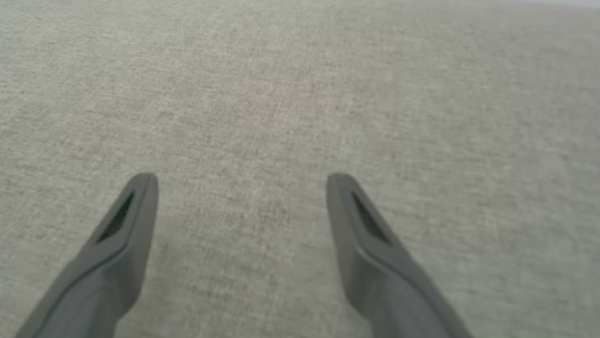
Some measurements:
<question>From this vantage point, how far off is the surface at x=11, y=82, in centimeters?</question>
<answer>16 cm</answer>
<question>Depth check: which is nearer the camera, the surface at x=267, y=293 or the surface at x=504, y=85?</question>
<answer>the surface at x=267, y=293</answer>
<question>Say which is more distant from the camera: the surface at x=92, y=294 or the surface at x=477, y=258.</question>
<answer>the surface at x=477, y=258</answer>
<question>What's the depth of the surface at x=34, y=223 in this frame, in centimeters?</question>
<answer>11 cm</answer>
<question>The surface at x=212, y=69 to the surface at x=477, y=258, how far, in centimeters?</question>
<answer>12 cm</answer>
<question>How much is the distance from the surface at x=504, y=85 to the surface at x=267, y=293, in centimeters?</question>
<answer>13 cm</answer>
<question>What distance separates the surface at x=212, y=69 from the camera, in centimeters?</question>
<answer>17 cm</answer>
